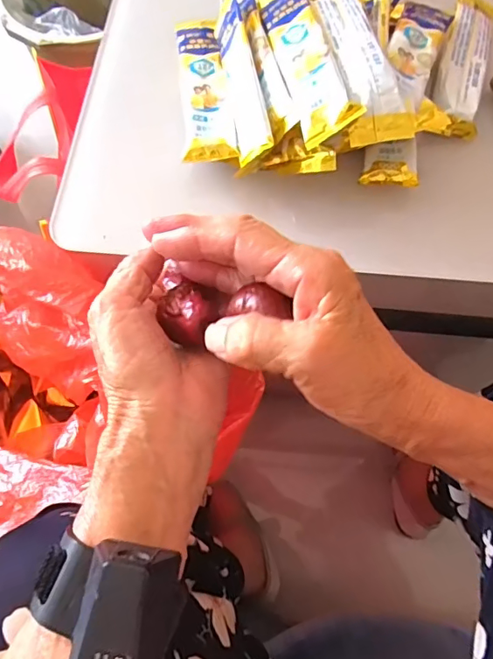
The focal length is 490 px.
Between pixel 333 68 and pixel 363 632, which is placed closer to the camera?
pixel 333 68

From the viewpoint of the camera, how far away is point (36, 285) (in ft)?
1.130

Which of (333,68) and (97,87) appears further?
(97,87)

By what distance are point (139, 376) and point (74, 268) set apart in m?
0.167

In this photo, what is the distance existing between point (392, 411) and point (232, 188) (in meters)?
0.264

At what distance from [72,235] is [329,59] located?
0.740 feet

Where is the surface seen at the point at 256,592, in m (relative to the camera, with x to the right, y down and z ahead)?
(0.012, 0.322, 0.596)

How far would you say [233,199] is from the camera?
1.361ft

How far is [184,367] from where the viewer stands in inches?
9.97

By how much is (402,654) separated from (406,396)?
0.389m

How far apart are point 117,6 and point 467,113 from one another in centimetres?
33.4

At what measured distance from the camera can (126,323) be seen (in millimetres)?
239

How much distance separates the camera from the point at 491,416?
0.738ft

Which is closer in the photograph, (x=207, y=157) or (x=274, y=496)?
(x=207, y=157)

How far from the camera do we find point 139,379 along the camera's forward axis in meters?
0.230

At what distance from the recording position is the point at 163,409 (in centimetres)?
22.9

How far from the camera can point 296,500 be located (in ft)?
4.049

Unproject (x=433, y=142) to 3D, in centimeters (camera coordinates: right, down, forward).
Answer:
(15.5, -15.5, 40.5)

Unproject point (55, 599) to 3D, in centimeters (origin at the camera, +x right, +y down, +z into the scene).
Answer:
(-8.2, 11.6, 21.1)

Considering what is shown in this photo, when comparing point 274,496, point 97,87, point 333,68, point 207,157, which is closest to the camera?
point 333,68

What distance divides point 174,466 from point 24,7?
0.820 meters

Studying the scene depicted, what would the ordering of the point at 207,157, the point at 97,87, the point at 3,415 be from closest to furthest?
the point at 207,157
the point at 97,87
the point at 3,415

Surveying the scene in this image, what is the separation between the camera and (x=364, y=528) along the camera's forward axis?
3.826 feet
